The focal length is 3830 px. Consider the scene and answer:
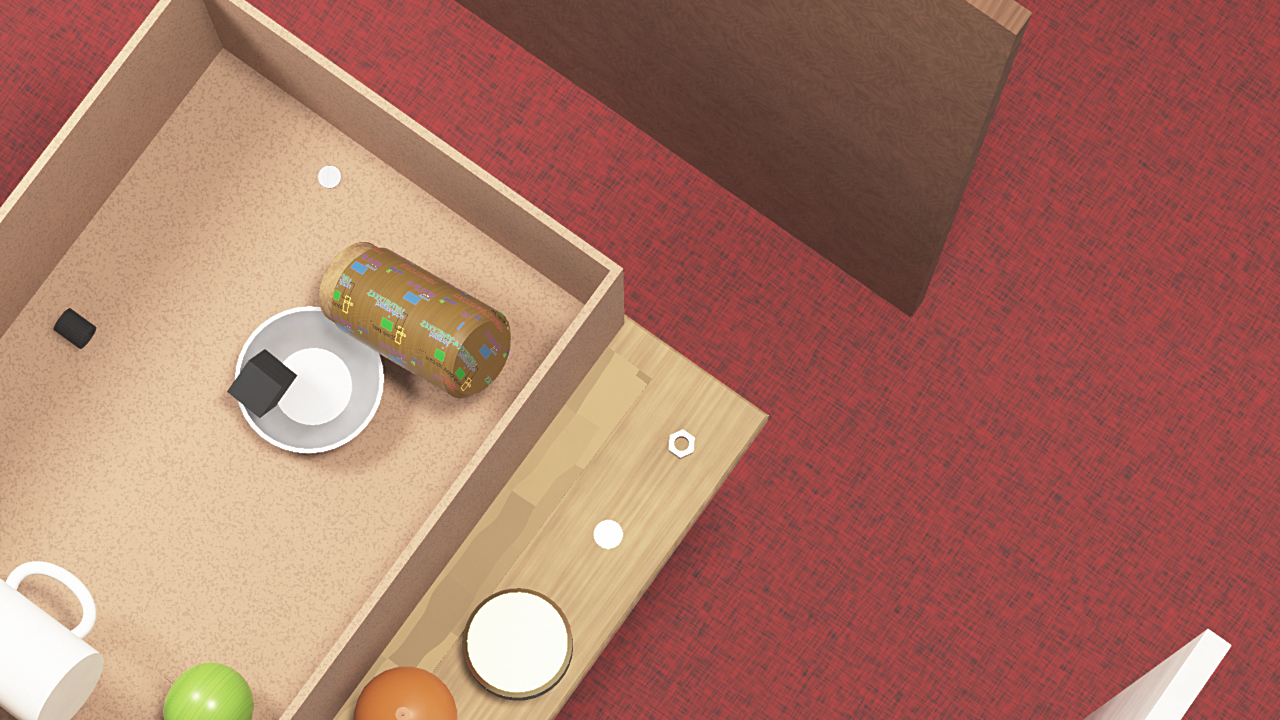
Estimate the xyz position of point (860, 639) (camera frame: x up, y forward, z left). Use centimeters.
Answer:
(-27.1, 370.5, -21.4)

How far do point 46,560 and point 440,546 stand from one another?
0.332 m

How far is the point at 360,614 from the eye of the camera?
2775 millimetres

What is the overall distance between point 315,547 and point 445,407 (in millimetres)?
150

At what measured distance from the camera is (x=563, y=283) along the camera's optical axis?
3011 millimetres

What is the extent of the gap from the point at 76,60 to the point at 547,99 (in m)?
0.471

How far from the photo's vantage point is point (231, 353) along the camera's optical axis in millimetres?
3029

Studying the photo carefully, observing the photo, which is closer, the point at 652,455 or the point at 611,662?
the point at 652,455

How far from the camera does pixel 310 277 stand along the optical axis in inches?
119.69

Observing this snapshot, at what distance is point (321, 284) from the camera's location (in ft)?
9.689

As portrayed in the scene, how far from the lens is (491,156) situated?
3789mm

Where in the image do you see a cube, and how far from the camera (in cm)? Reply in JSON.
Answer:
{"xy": [262, 383], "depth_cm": 295.5}

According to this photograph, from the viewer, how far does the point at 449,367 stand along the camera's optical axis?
9.441 feet

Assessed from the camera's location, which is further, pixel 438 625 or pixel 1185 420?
pixel 1185 420

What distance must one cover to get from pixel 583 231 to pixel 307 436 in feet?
2.689

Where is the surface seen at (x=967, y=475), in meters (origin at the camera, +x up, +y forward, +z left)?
(-0.113, 3.733, -0.320)

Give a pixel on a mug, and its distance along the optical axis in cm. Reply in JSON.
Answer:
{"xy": [45, 651], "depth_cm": 283.5}

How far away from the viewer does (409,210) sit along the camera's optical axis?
3.049 metres

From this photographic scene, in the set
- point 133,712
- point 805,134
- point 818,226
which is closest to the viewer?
point 133,712
